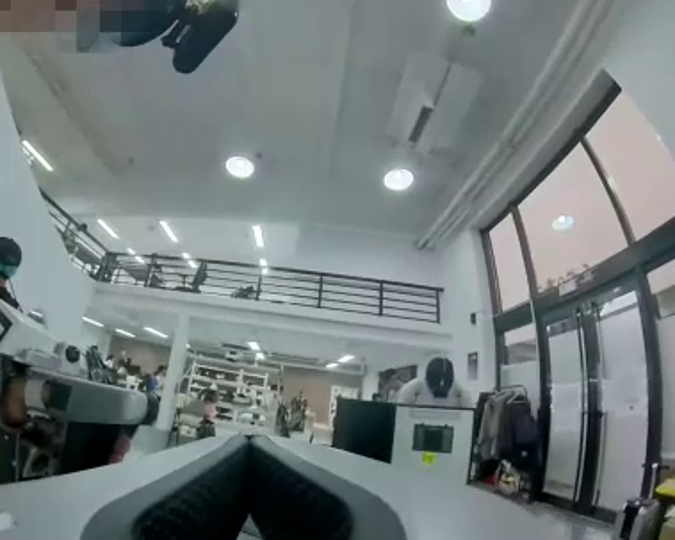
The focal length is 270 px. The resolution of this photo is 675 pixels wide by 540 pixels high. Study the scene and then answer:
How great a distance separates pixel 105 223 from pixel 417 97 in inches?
317.88

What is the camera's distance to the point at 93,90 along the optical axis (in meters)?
3.114

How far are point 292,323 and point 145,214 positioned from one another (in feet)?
15.896

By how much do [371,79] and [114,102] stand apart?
14.767ft

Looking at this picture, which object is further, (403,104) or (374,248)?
(374,248)

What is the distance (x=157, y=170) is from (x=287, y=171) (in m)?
2.922

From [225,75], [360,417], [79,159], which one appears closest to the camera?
[360,417]

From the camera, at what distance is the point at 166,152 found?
4608mm

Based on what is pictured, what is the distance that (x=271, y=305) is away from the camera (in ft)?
15.656

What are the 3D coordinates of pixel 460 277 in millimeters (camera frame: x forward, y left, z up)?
(5336, -2396, -108)

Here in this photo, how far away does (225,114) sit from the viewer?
421.6cm

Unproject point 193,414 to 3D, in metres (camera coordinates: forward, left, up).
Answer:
(3.450, 2.180, -2.308)

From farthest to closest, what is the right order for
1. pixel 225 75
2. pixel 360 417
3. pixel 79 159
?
pixel 79 159 → pixel 225 75 → pixel 360 417

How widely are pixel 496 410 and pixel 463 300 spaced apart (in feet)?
7.176

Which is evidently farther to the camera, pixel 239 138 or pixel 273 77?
pixel 239 138

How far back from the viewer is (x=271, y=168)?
533.4 cm

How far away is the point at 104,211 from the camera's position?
5.319 metres

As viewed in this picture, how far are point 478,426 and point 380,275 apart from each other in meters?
3.333

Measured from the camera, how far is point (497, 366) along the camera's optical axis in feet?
13.836

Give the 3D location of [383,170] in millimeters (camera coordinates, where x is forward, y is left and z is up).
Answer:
(5485, -974, 1987)

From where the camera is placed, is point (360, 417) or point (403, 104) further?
point (403, 104)

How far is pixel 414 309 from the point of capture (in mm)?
5649

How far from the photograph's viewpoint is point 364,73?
3889 mm
